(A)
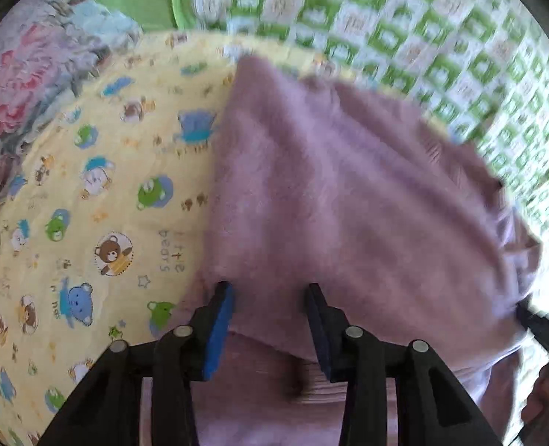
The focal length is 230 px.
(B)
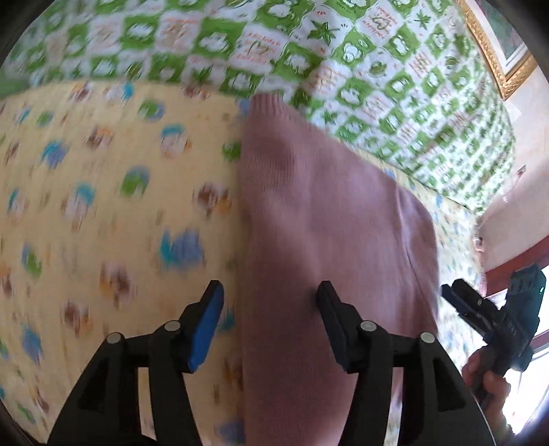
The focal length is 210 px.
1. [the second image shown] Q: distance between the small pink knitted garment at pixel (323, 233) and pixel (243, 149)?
about 0.095 meters
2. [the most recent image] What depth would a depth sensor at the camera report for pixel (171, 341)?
about 0.063 meters
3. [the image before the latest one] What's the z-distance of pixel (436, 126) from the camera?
about 0.201 meters
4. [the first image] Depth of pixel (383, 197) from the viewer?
about 0.146 meters
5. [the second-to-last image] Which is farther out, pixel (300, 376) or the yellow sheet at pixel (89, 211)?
the yellow sheet at pixel (89, 211)
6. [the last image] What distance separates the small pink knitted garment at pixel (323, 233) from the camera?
about 0.147 meters
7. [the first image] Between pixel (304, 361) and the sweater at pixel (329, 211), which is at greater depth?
the sweater at pixel (329, 211)
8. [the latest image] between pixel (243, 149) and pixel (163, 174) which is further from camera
pixel (243, 149)
